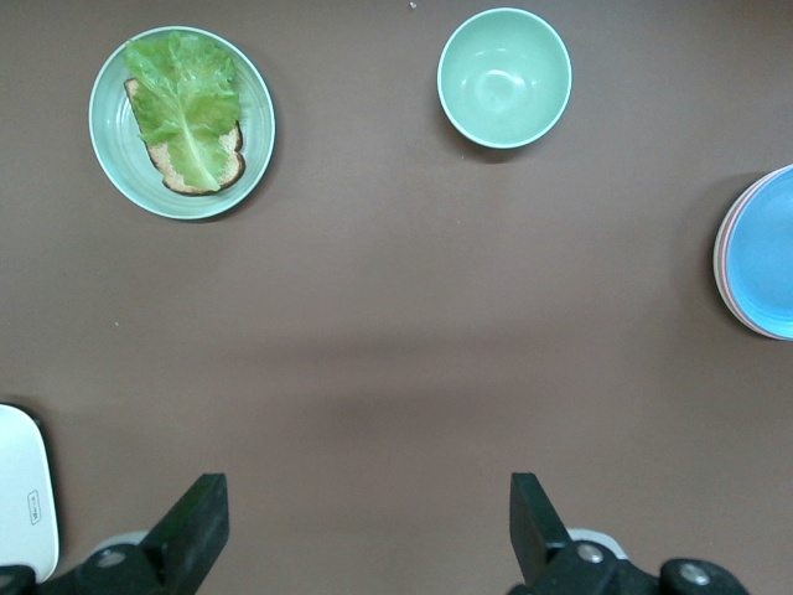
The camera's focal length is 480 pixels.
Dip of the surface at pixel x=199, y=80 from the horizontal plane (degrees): 16
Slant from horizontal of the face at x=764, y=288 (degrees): 8
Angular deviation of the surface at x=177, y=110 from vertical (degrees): 82
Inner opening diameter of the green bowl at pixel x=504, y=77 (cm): 12.5
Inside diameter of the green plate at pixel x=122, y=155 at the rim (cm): 19.1
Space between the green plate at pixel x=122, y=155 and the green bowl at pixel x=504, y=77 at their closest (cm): 17.7
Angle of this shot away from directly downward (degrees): 7
